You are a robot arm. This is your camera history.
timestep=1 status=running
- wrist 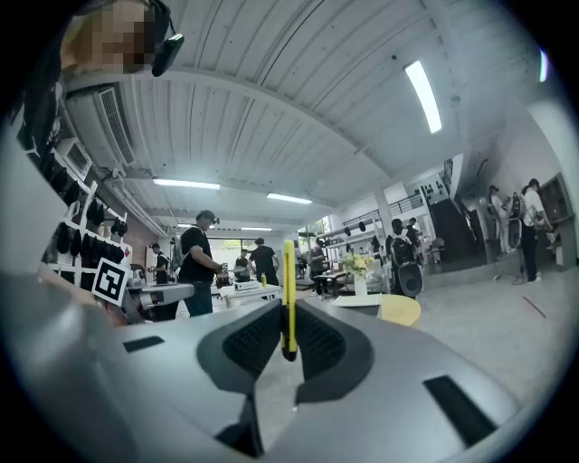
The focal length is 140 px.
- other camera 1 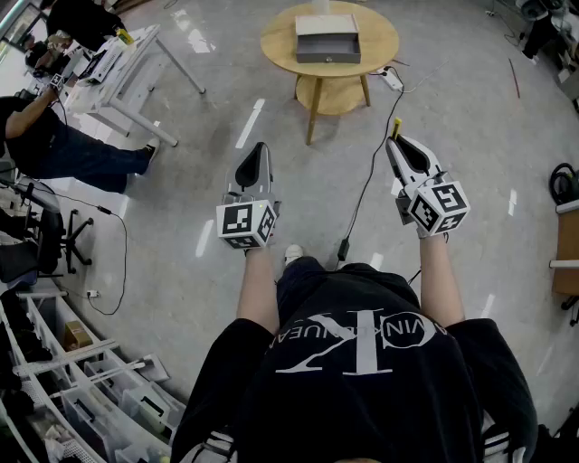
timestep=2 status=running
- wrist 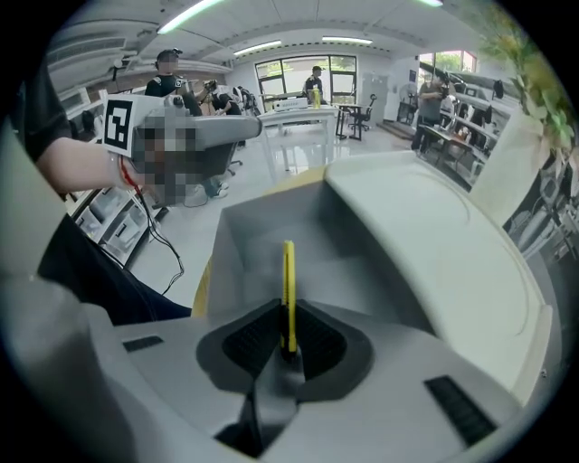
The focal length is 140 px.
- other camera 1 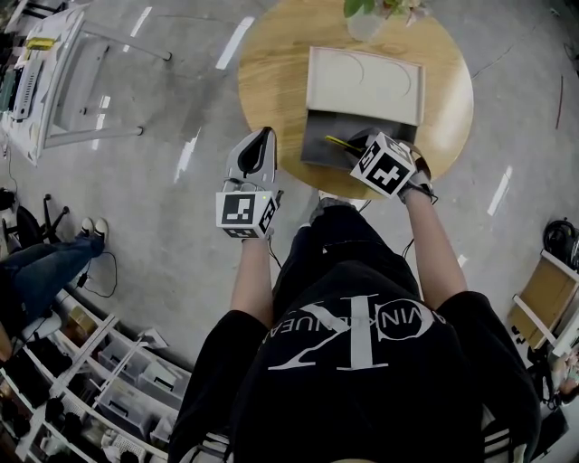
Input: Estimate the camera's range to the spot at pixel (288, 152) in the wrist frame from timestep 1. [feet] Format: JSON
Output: {"answer_ft": 8}
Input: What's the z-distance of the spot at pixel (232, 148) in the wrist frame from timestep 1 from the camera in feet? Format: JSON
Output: {"answer_ft": 7}
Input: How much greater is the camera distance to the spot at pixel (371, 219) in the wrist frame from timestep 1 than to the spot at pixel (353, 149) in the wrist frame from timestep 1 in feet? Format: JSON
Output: {"answer_ft": 3}
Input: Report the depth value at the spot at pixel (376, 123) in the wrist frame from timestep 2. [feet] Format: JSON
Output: {"answer_ft": 11}
